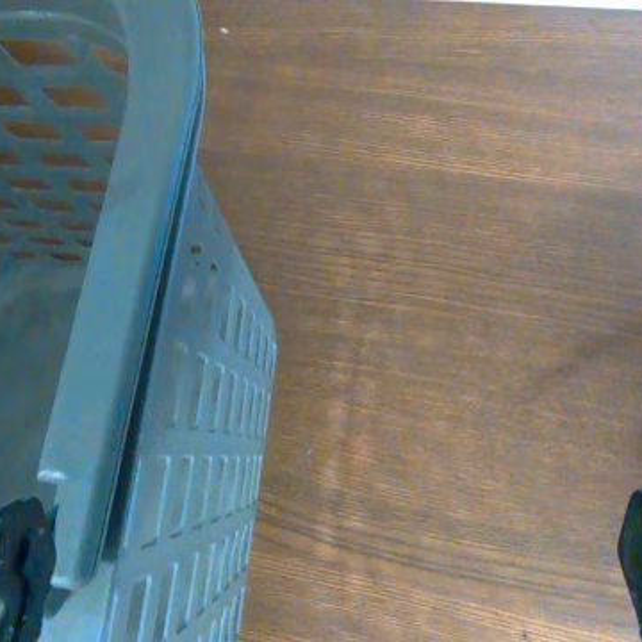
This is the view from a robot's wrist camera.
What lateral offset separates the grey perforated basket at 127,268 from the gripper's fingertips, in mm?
left by 44 mm
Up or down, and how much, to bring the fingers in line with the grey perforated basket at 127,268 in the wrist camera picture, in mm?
up by 29 mm
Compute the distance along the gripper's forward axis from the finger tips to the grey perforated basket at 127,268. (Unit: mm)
42 mm
